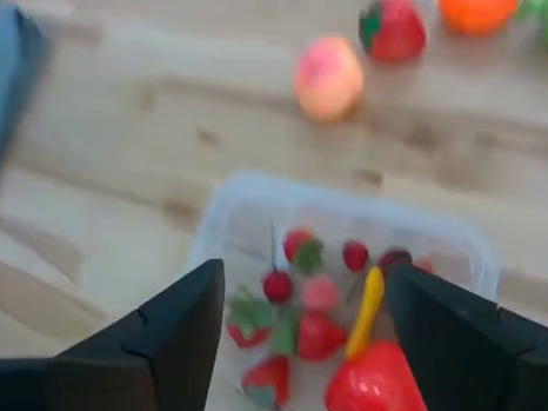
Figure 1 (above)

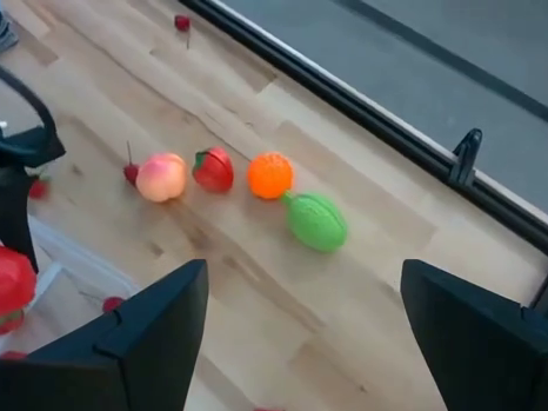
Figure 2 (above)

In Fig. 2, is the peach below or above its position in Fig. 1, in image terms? Below
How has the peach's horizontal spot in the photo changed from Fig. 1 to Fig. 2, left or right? Left
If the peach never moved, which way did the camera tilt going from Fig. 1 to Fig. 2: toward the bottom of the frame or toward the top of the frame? Toward the top of the frame
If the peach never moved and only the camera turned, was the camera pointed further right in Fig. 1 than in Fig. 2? No
